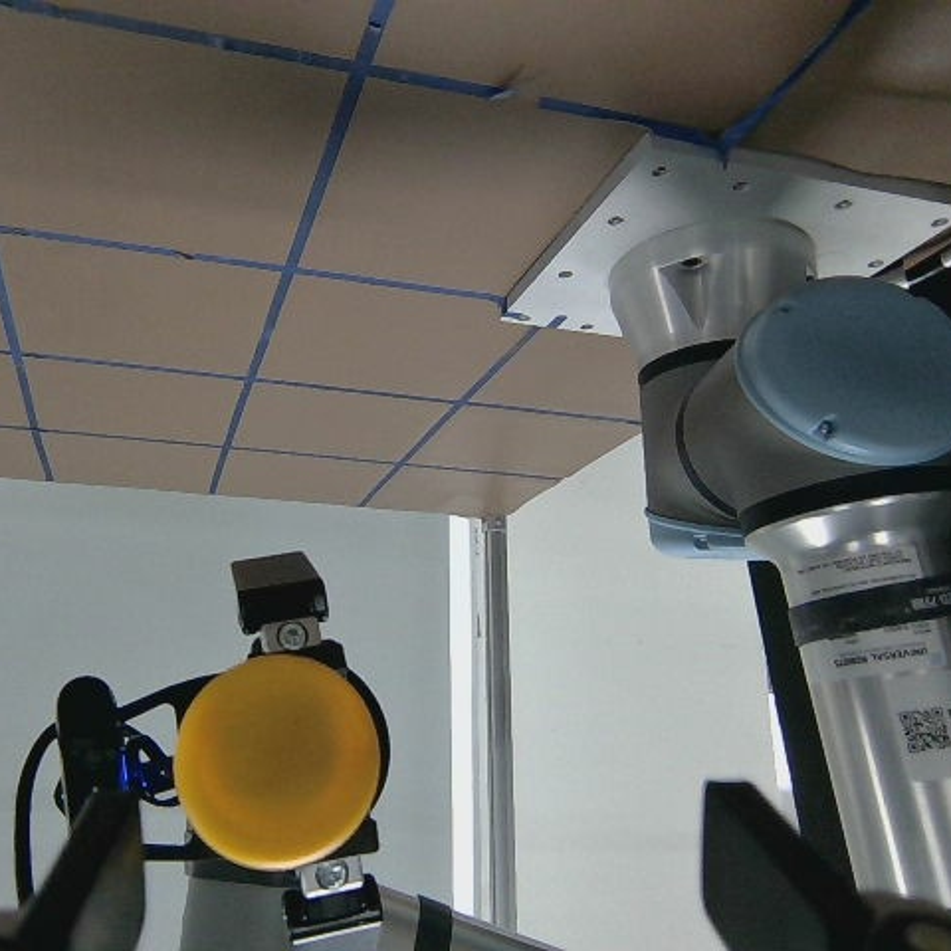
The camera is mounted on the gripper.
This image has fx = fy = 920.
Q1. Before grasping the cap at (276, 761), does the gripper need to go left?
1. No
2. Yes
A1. 2. Yes

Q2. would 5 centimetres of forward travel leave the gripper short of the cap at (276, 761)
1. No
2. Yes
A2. 1. No

